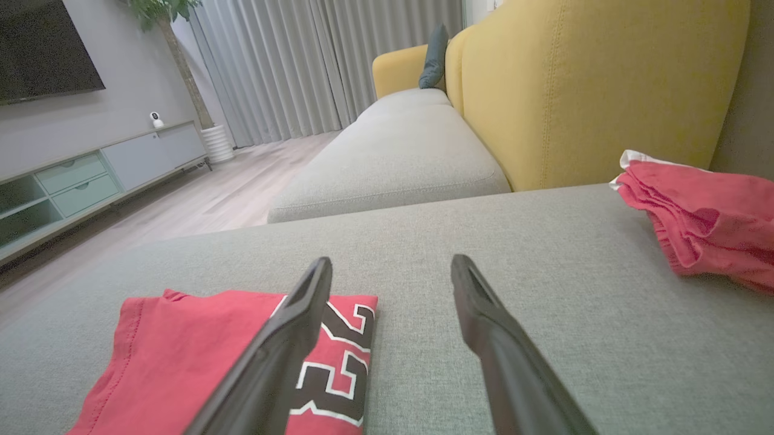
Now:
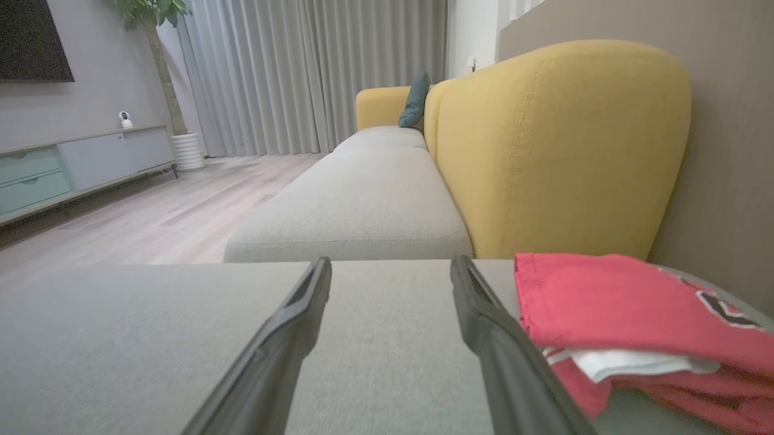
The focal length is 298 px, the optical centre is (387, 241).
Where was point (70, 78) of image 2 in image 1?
[101, 86]
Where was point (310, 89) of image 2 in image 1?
[325, 64]
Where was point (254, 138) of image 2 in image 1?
[277, 123]
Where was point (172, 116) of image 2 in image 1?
[198, 111]
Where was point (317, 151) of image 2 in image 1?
[339, 128]
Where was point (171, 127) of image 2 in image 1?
[198, 121]
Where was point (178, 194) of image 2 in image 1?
[215, 185]
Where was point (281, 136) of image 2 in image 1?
[302, 118]
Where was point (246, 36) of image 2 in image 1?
[256, 20]
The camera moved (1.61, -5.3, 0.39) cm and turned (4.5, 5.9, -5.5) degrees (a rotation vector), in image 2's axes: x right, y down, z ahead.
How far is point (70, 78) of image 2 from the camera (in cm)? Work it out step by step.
Match in image 1: (101, 86)
Lens distortion: too large to triangulate
Depth ≈ 200.5 cm
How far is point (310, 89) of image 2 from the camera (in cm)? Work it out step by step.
Match in image 1: (325, 64)
Lens distortion: small
Without the rotation = (325, 64) rotated by (-4.5, -5.9, 5.5) degrees = (312, 84)
Parallax in y = 84 − 89 = -5 px, too small to triangulate
Depth ≈ 350.6 cm
